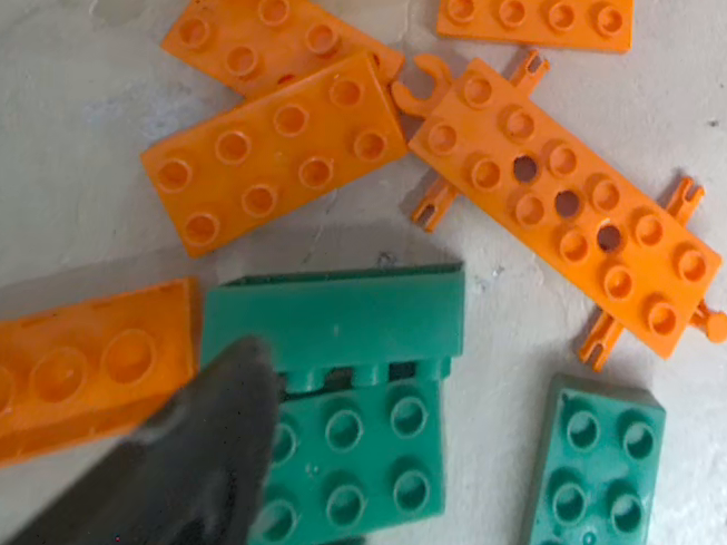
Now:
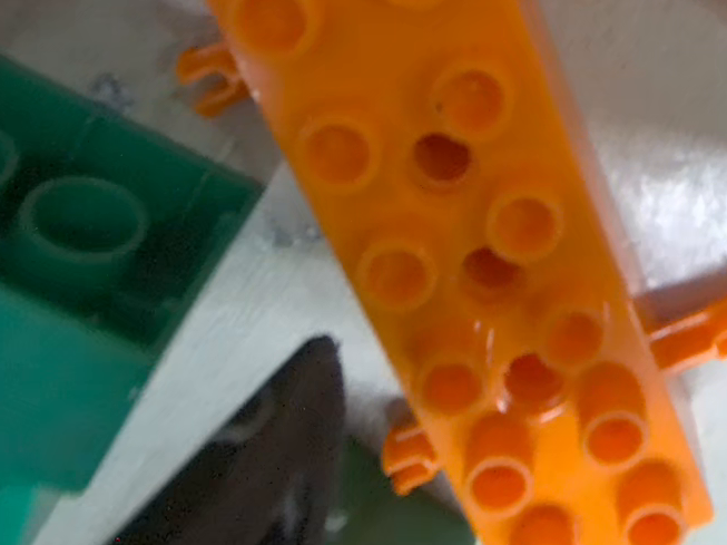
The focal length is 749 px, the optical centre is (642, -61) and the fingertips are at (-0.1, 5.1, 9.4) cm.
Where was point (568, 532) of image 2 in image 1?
[664, 295]
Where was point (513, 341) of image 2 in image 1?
[594, 220]
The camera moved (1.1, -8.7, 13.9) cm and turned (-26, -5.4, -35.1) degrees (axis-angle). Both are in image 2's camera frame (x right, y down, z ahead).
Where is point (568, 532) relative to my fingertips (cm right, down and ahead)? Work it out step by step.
Match in image 1: (664, 295)
Lens distortion: small
With the camera's turn undone = (664, 295) rotated by (26, 5.4, 35.1) degrees = (634, -76)
Disparity in y = -76 − 532 = -608 px
Pixels from centre = -76 − (-61) = -15 px
Depth = (focal length × move down − pixels from centre × move ahead) / disparity = (749 × (-8.7) − (-15) × 13.9) / (-608) = (-6516.3 − (-208.5)) / (-608) = -6307.8 / (-608) = 10.4 cm
Right of the camera ≈ -1.0 cm
Down from the camera ≈ 7.7 cm
From the fingertips = (right, down, depth) − fingertips = (-1.0, 7.7, 10.4) − (-0.1, 5.1, 9.4) = (-0.9, 2.6, 1.0) cm
Would closing now pinch that exact spot? no
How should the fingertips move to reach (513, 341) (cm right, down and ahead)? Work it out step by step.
Match in image 1: (594, 220)
Lens distortion: small
With the camera's turn undone = (594, 220) rotated by (26, 5.4, 35.1) degrees = (617, -166)
Disparity in y = -166 − 341 = -507 px
Pixels from centre = -166 − (-61) = -105 px
Depth = (focal length × move down − pixels from centre × move ahead) / disparity = (749 × (-8.7) − (-105) × 13.9) / (-507) = (-6516.3 − (-1459.5)) / (-507) = -5056.8 / (-507) = 10.0 cm
Right of the camera ≈ -1.7 cm
Down from the camera ≈ 5.0 cm
From the fingertips = (right, down, depth) − fingertips = (-1.7, 5.0, 10.0) − (-0.1, 5.1, 9.4) = (-1.6, -0.1, 0.6) cm
Would closing now pinch that exact spot? maybe
